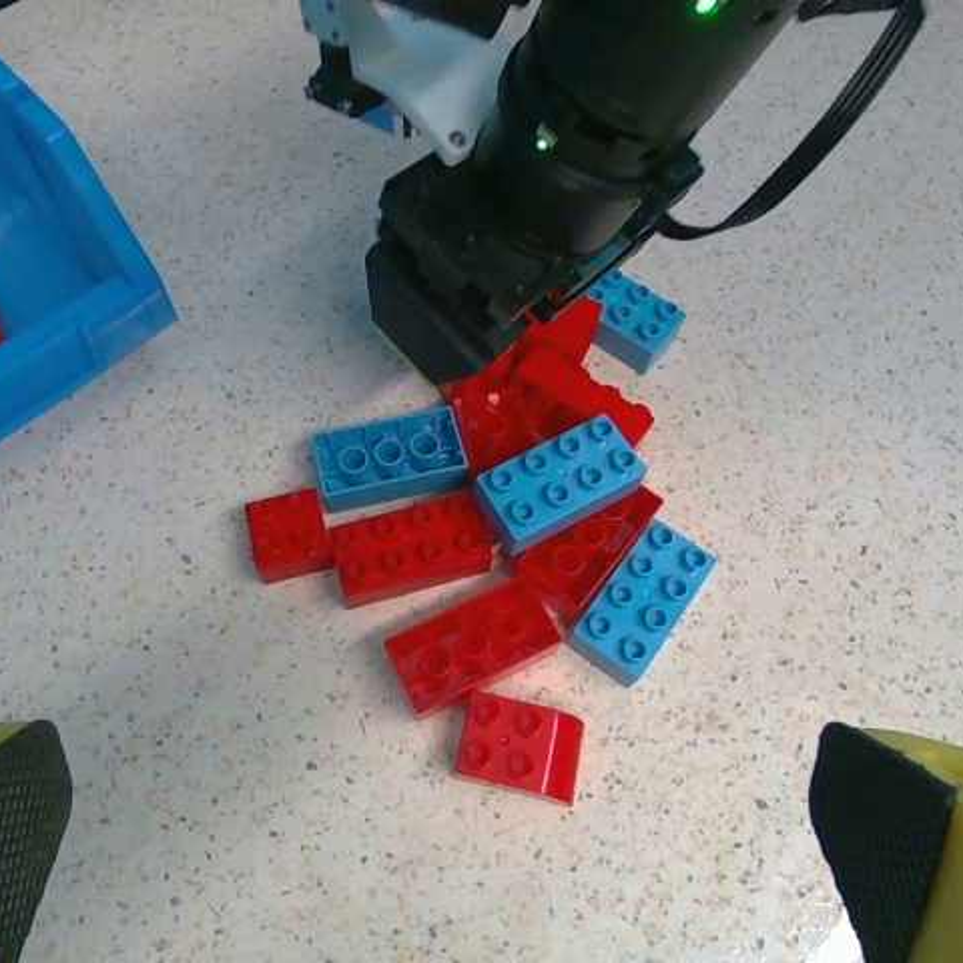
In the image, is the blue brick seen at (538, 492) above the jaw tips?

Yes.

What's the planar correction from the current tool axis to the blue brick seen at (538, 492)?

The alignment correction needed for the blue brick seen at (538, 492) in the gripper frame is 1.5in to the right and 2.9in down.

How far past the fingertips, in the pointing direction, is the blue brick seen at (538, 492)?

Ignoring sideways offset, the blue brick seen at (538, 492) is ahead of the fingertips along the gripper's pointing direction by 8.2in.

